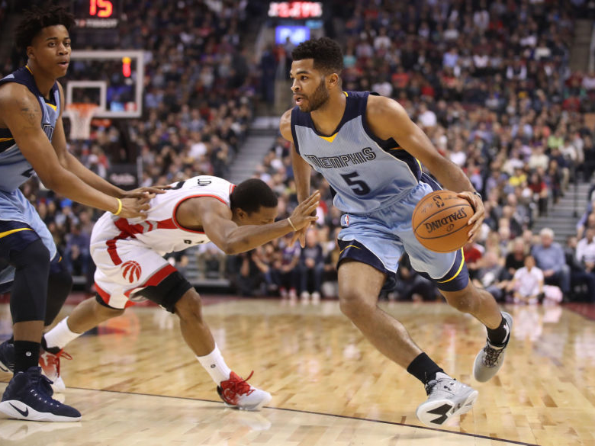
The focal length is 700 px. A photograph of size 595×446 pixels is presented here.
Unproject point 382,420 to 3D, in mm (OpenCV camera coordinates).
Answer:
(447, 1038, 3692)

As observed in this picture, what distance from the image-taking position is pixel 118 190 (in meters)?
4.22

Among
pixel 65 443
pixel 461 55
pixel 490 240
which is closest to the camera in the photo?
pixel 65 443

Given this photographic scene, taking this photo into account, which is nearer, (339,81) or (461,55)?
(339,81)

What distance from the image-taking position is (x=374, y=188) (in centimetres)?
391

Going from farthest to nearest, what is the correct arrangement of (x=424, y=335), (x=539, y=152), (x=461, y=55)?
(x=461, y=55)
(x=539, y=152)
(x=424, y=335)

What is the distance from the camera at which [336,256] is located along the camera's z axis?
40.7 feet

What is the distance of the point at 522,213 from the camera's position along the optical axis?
13260mm

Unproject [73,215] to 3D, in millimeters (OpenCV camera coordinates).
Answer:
(-4388, -150, 13771)

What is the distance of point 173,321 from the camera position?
28.4 ft

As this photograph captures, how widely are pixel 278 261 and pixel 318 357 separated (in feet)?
23.1

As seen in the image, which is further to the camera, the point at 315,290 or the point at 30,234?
the point at 315,290

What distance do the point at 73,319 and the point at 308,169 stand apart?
1.75m

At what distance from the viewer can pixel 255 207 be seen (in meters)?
4.02

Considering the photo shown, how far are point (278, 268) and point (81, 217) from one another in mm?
3933

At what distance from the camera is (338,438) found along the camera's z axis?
3.31 metres

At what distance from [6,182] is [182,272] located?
9.51 meters

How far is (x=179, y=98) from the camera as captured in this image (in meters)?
18.7

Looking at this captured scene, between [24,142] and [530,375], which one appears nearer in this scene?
[24,142]

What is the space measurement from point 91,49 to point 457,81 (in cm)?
1132

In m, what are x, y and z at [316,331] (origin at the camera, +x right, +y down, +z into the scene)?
(0.21, 1.21, 7.82)

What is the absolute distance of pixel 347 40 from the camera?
69.0 ft

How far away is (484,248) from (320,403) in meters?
8.66
